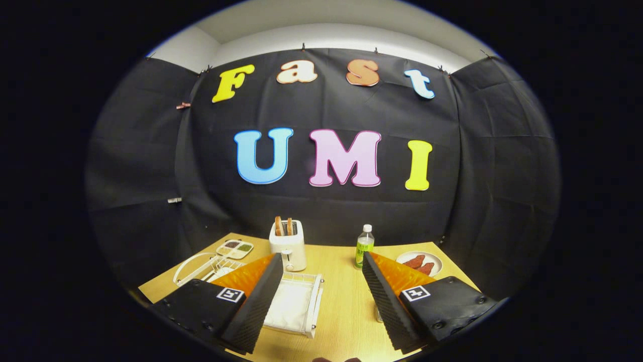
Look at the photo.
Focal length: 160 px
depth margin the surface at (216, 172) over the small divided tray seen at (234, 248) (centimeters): 13.2
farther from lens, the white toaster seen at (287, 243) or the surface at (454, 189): surface at (454, 189)
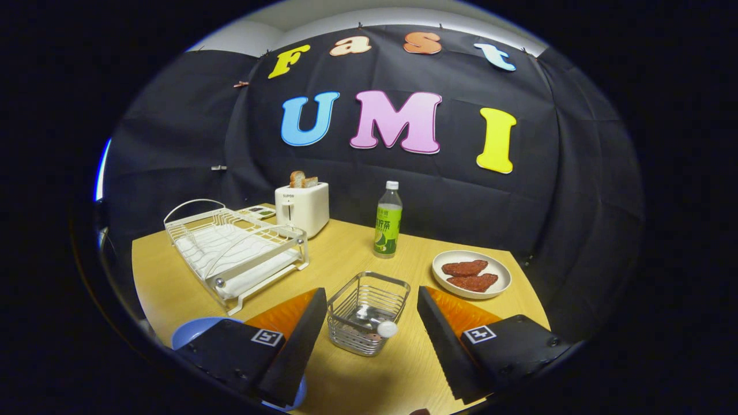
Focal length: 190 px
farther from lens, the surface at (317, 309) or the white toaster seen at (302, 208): white toaster seen at (302, 208)
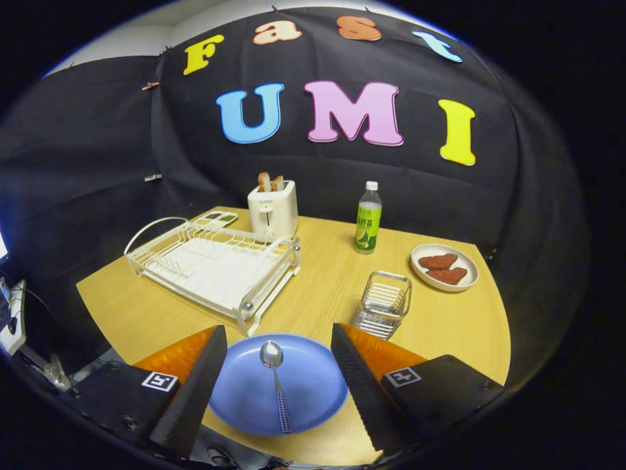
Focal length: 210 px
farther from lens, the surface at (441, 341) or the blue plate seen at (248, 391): surface at (441, 341)
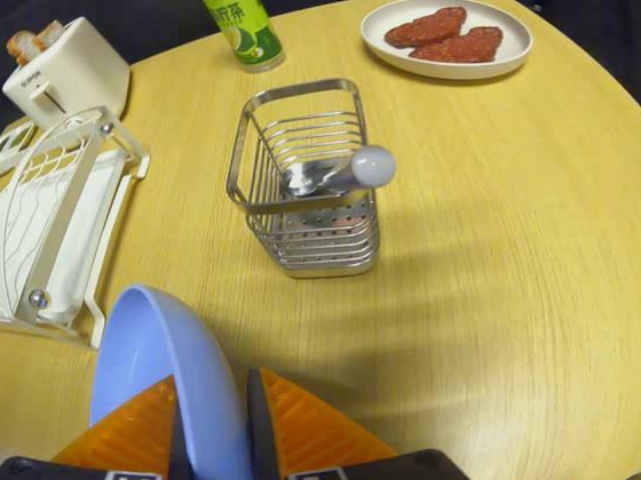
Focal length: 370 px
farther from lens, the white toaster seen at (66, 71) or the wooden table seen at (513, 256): white toaster
